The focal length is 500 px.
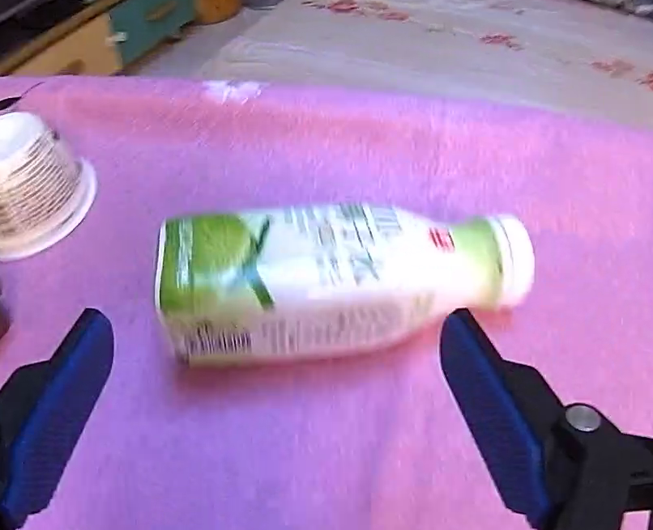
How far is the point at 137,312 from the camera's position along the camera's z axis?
22.0 centimetres

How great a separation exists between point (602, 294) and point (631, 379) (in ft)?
0.15

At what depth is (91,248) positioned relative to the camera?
244 millimetres

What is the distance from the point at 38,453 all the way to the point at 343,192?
211mm

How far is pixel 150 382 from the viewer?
199 mm

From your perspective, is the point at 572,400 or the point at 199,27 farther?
the point at 199,27

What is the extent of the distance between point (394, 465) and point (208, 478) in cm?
7.0

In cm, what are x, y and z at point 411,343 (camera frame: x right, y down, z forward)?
(3.6, 3.4, 20.9)

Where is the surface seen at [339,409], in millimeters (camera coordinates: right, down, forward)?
(6, 58, 192)

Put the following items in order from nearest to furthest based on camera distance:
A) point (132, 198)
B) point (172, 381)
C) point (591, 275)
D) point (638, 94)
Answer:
point (172, 381) → point (591, 275) → point (132, 198) → point (638, 94)

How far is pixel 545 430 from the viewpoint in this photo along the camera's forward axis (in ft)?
0.25

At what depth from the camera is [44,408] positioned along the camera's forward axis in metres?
0.08

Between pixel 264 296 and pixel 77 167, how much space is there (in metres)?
0.18

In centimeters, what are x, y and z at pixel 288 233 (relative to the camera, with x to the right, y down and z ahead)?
(-1.4, -1.1, 18.0)

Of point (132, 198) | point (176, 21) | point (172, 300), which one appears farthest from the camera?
point (176, 21)

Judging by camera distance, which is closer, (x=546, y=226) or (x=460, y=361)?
(x=460, y=361)

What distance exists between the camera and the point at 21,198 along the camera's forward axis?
0.775ft

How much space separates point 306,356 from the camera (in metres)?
0.21

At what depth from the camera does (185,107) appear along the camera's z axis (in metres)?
0.29

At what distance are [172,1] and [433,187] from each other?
187.9cm

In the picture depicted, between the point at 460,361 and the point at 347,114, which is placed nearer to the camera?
the point at 460,361

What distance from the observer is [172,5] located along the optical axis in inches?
67.82

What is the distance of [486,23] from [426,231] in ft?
5.41
